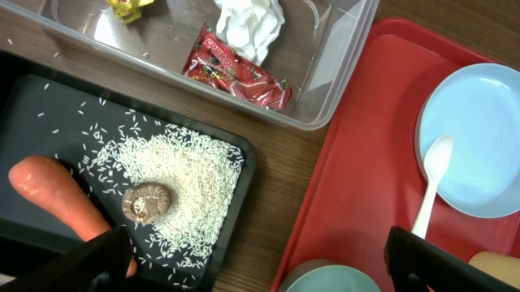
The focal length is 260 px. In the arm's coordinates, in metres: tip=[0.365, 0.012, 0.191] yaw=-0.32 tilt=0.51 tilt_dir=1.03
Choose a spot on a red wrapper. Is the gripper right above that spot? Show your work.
Red wrapper: at (240, 66)
Where the gripper would land: (237, 184)
Error right in the picture: about 0.000 m
Error up in the picture: about 0.121 m
Picture right, in the arm's axes = (cos(yaw), sin(yaw)) = (cos(-0.32), sin(-0.32)) = (0.949, -0.315)
Picture up, in the arm's axes = (-sin(yaw), cos(yaw)) = (0.315, 0.949)
Move = error right * picture right + error up * picture up = 0.000 * (0.949, -0.315) + 0.121 * (0.315, 0.949) = (0.038, 0.115) m
New position = tip + move = (0.365, 0.012) + (0.038, 0.115) = (0.403, 0.127) m
Distance to move = sqrt(0.038^2 + 0.115^2) = 0.121 m
Lined up (within 0.02 m)? 0.121 >= 0.02, so no
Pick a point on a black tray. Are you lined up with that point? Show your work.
Black tray: at (32, 105)
Where the gripper would land: (237, 184)
Error right in the picture: about -0.211 m
Error up in the picture: about 0.081 m
Picture right, in the arm's axes = (cos(yaw), sin(yaw)) = (cos(-0.32), sin(-0.32)) = (0.949, -0.315)
Picture up, in the arm's axes = (-sin(yaw), cos(yaw)) = (0.315, 0.949)
Move = error right * picture right + error up * picture up = -0.211 * (0.949, -0.315) + 0.081 * (0.315, 0.949) = (-0.175, 0.143) m
New position = tip + move = (0.365, 0.012) + (-0.175, 0.143) = (0.190, 0.155) m
Distance to move = sqrt((-0.175)^2 + 0.143^2) = 0.226 m
Lined up (within 0.02 m)? 0.226 >= 0.02, so no
